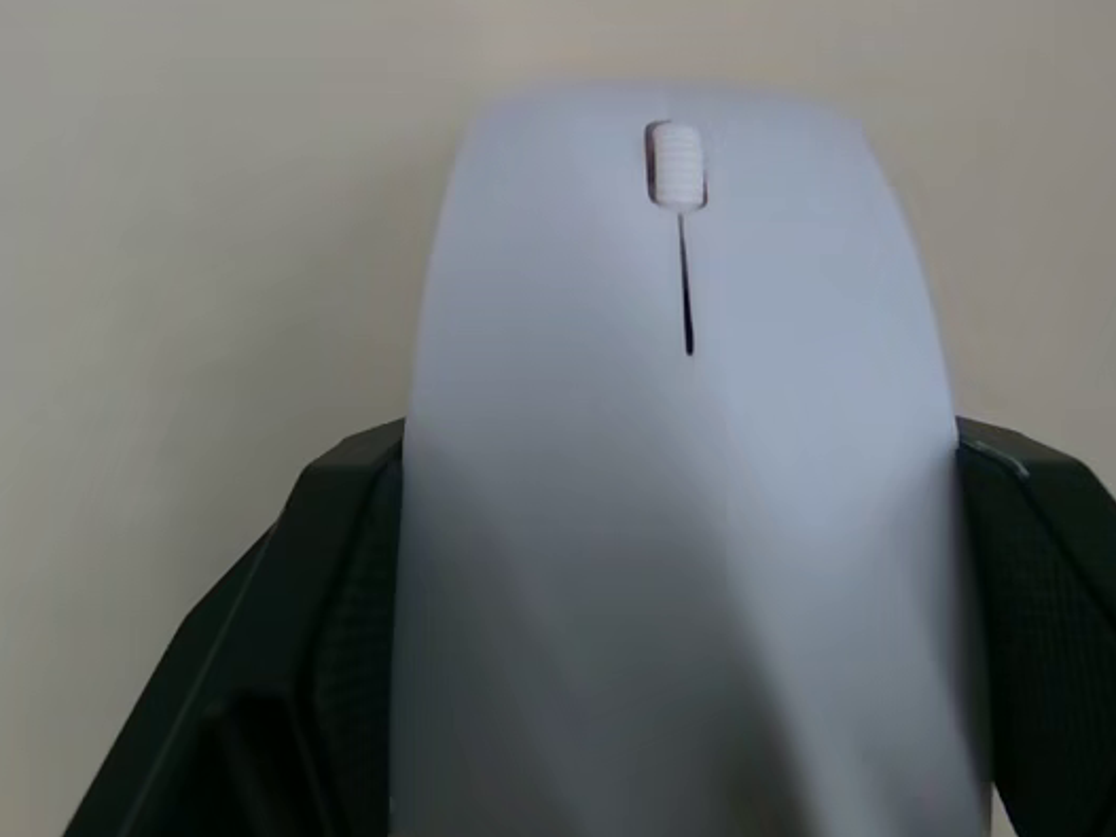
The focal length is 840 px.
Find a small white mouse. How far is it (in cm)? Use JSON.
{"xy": [687, 630], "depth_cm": 7.2}
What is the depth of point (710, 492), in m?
0.08
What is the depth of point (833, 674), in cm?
7.1
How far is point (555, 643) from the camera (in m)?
0.07
